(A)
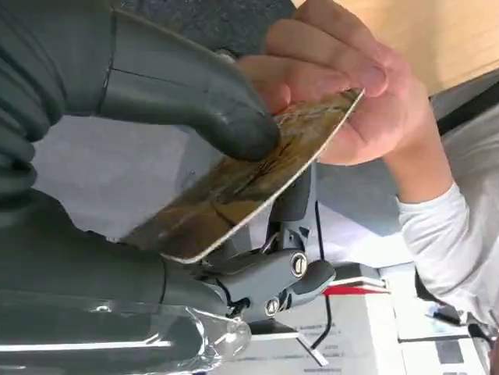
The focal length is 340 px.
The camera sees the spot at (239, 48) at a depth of 1.3 metres.
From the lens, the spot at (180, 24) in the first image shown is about 1.2 metres away.
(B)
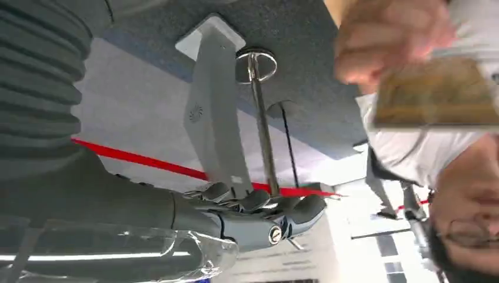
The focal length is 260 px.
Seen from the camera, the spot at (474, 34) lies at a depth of 0.6 metres.
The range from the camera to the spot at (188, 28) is 1.4 metres.
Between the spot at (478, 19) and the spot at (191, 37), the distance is 1.2 metres.
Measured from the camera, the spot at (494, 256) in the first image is 0.5 metres away.
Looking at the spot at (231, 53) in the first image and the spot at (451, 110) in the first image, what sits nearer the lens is the spot at (451, 110) in the first image.
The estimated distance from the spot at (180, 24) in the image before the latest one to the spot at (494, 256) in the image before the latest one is 1.2 metres.
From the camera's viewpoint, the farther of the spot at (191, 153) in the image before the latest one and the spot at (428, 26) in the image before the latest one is the spot at (191, 153) in the image before the latest one.
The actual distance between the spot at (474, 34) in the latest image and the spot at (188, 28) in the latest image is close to 1.2 metres.
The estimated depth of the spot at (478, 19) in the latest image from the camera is 0.6 metres.
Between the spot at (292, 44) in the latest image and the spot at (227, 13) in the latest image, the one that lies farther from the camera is the spot at (292, 44) in the latest image.
